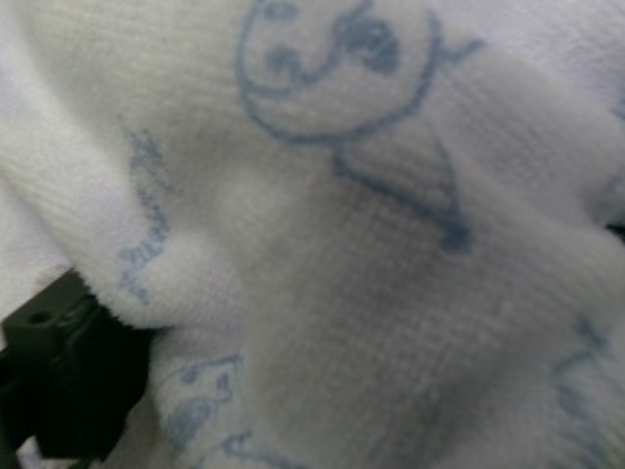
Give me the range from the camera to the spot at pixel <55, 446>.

6.6 cm.

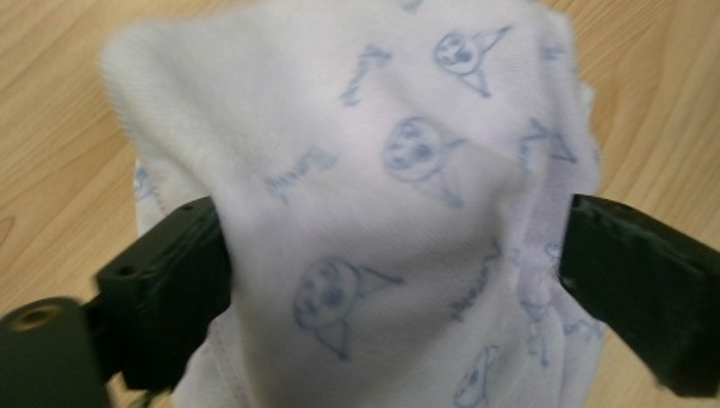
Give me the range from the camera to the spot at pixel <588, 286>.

8.5 cm.

